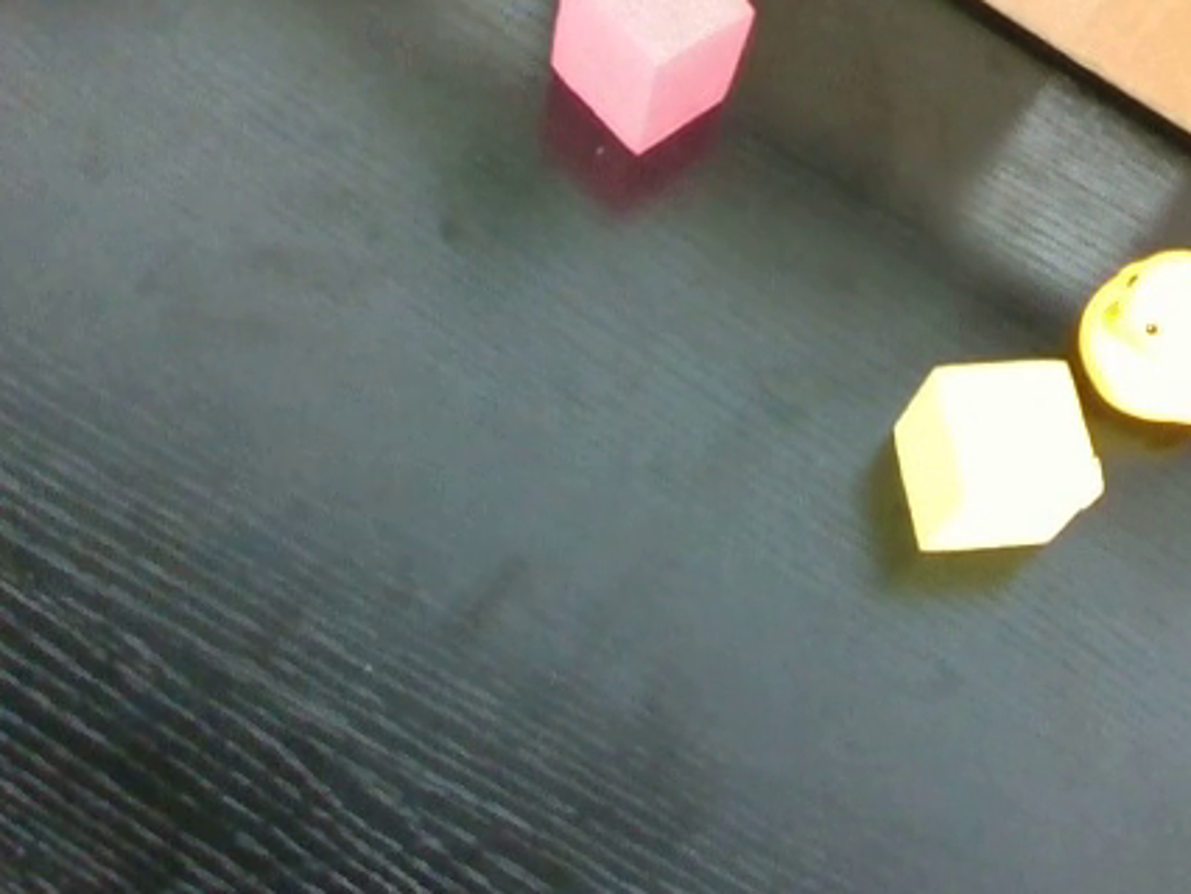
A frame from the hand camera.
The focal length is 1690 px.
Prompt: Listing the toy duck and the yellow cube near (996, 456) by position from left to right, someone accidentally reversed the order. Which ended up last, the toy duck or the yellow cube near (996, 456)?
Response: the yellow cube

Prompt: Suppose someone at the camera is told the toy duck is leftward of the yellow cube near (996, 456). Were they told the truth?
Response: no

Prompt: Suppose the photo is turned upside down. Does the yellow cube near (996, 456) end up nearer the bottom than the pink cube near (650, 34)?
Response: no

Prompt: Printing this photo line by line beginning at the top, would the pink cube near (650, 34) start printing earlier than the toy duck?
Response: yes

